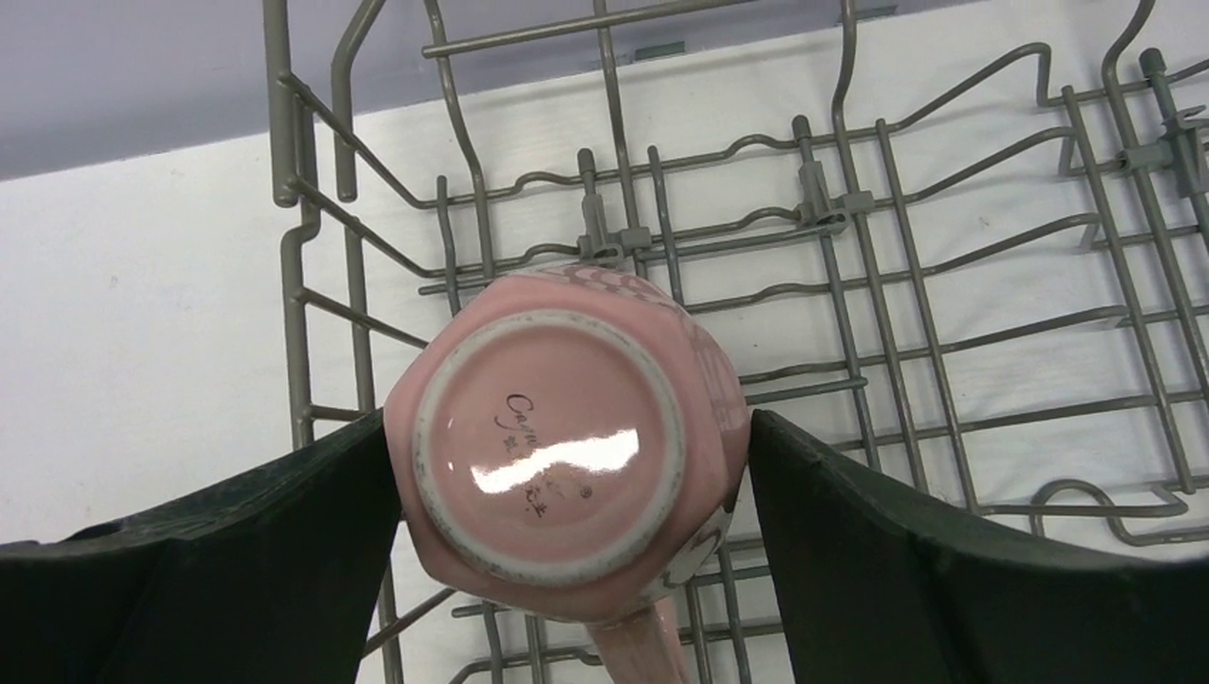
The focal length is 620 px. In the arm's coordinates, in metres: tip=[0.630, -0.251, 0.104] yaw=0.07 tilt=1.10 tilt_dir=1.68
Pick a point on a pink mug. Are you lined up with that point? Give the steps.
Pink mug: at (568, 421)
Spot straight below the gripper: (579, 419)
Gap right in the image ~ 0.002 m
Gap up in the image ~ -0.004 m
Image right, in the arm's axes = (cos(yaw), sin(yaw)) = (cos(0.07), sin(0.07)) = (0.998, 0.070)
Image up, in the arm's axes = (-sin(yaw), cos(yaw)) = (-0.070, 0.998)
Move = gap right * image right + gap up * image up = 0.002 * (0.998, 0.070) + (-0.004) * (-0.070, 0.998) = (0.002, -0.004) m
New position = tip + move = (0.630, -0.251) + (0.002, -0.004) = (0.632, -0.255) m
Distance to move = sqrt(0.002**2 + (-0.004)**2) = 0.004 m
Lined up (within 0.02 m)? 0.004 < 0.02, so yes
